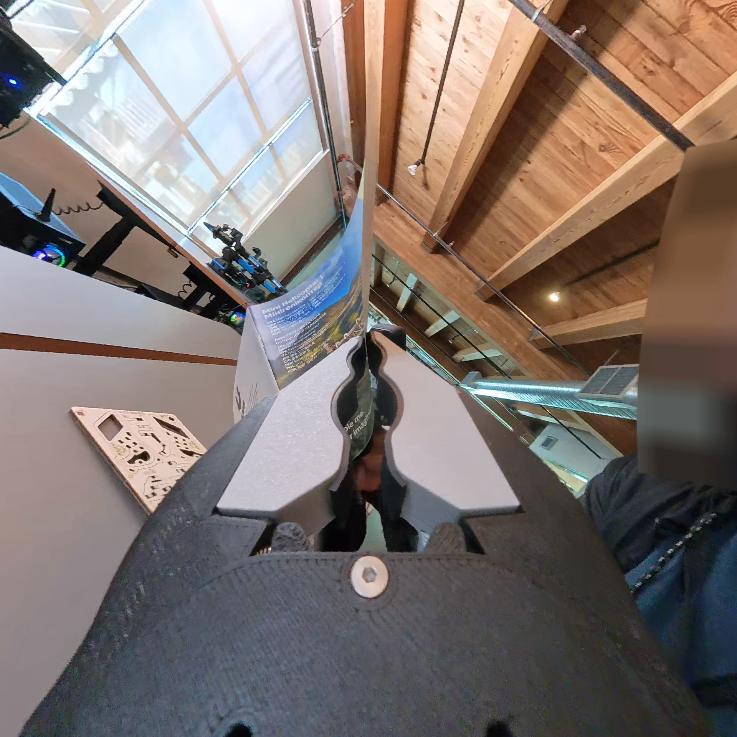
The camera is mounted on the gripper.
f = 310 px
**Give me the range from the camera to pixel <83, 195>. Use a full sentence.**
Looking through the camera, pixel <83, 195> is about 2.26m away.

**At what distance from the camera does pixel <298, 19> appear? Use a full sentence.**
The camera sees pixel <298, 19> at a depth of 2.66m.

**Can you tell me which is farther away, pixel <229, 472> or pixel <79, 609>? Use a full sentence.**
Looking at pixel <229, 472> and pixel <79, 609>, the one further back is pixel <79, 609>.

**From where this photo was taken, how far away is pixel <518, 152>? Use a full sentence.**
Measured from the camera, pixel <518, 152> is 2.94m away.

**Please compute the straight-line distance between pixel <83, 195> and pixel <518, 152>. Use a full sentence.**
The straight-line distance between pixel <83, 195> and pixel <518, 152> is 3.65m.

